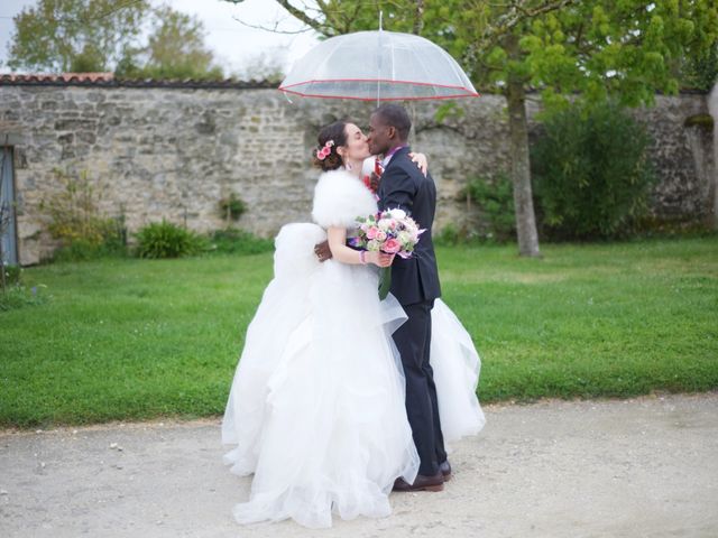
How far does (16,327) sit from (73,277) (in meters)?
4.53

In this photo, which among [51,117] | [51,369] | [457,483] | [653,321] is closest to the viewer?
[457,483]

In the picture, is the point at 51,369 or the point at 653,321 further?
the point at 653,321

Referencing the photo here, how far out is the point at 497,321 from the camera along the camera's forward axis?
8.94 m

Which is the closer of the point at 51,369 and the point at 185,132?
the point at 51,369

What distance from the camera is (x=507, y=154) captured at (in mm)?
18453

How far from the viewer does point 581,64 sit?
1359 centimetres

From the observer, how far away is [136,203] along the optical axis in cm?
1666

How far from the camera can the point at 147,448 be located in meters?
5.53

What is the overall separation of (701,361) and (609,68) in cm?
680

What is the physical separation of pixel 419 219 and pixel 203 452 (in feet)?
6.89

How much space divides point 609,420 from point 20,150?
43.4ft

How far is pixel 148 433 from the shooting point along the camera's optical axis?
5.87 meters

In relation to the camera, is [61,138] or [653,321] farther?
[61,138]

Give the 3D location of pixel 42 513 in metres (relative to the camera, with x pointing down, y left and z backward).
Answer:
(1.25, 1.61, -4.39)

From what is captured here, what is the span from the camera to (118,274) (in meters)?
13.6

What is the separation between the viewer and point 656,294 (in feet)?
34.0

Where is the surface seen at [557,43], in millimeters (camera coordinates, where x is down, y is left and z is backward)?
(-3303, -2893, -12586)

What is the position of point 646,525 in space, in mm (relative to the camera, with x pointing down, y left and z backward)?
(1215, -1364, -4082)

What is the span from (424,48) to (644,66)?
7880 millimetres

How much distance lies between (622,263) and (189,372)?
8.81m

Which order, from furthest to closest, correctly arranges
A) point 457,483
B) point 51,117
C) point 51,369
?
point 51,117 > point 51,369 > point 457,483

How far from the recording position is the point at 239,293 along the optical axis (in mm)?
11211
